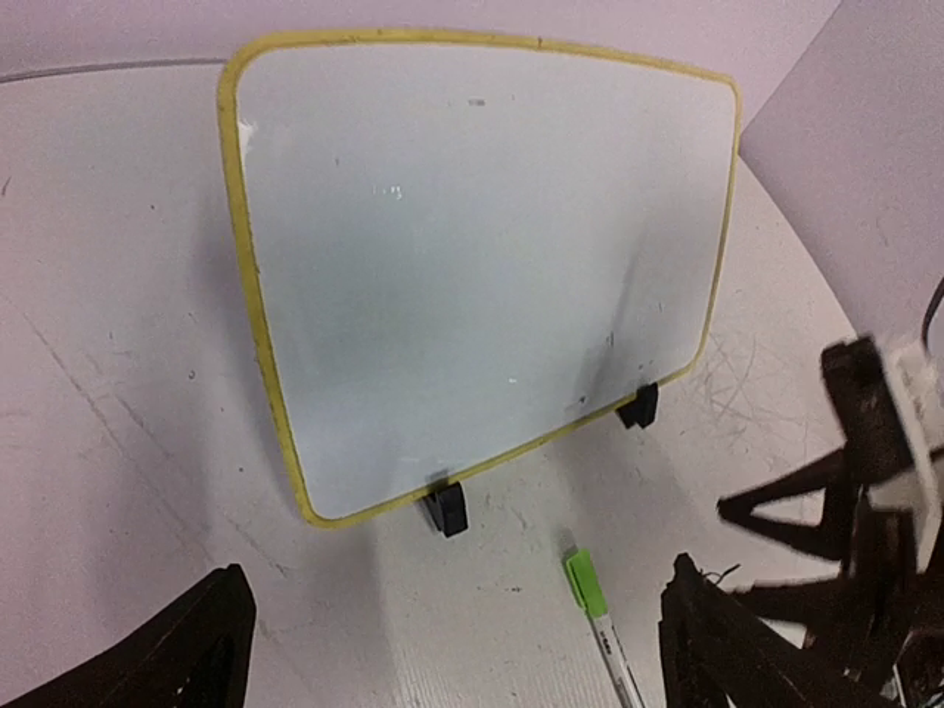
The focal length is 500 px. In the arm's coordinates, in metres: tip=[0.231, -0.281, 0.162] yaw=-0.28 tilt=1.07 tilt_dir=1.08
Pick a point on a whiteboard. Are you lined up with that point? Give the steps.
Whiteboard: pixel (480, 221)
Going straight down, the gripper lands at: (347, 619)
Gap right in the picture ≈ 0.019 m
Gap up in the picture ≈ 0.144 m
Picture right, in the arm's axes = (cos(yaw), sin(yaw)) = (cos(-0.28), sin(-0.28)) = (0.961, -0.276)
Picture up, in the arm's axes = (-sin(yaw), cos(yaw)) = (0.276, 0.961)
Move = gap right × picture right + gap up × picture up = 0.019 × (0.961, -0.276) + 0.144 × (0.276, 0.961) = (0.058, 0.133) m
New position = tip + move = (0.231, -0.281) + (0.058, 0.133) = (0.289, -0.148) m
Distance to move = √(0.058² + 0.133²) = 0.145 m
Lined up (within 0.02 m)? 0.145 ≥ 0.02, so no
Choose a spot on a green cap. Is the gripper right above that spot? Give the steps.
Green cap: pixel (578, 567)
Going straight down, the gripper lands at: (347, 619)
Gap right in the picture ≈ 0.129 m
Gap up in the picture ≈ 0.032 m
Picture right, in the arm's axes = (cos(yaw), sin(yaw)) = (cos(-0.28), sin(-0.28)) = (0.961, -0.276)
Picture up, in the arm's axes = (-sin(yaw), cos(yaw)) = (0.276, 0.961)
Move = gap right × picture right + gap up × picture up = 0.129 × (0.961, -0.276) + 0.032 × (0.276, 0.961) = (0.133, -0.005) m
New position = tip + move = (0.231, -0.281) + (0.133, -0.005) = (0.364, -0.286) m
Distance to move = √(0.133² + (-0.005)²) = 0.133 m
Lined up (within 0.02 m)? 0.133 ≥ 0.02, so no
